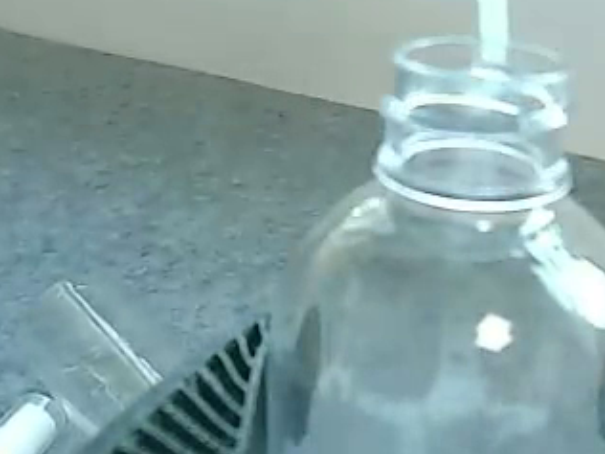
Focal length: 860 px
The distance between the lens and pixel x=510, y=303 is 9 cm.
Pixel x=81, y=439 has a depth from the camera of 31 cm.
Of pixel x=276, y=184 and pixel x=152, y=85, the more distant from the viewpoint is pixel x=152, y=85.
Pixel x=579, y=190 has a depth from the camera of 45 cm.
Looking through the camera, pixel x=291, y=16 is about 55 cm away.
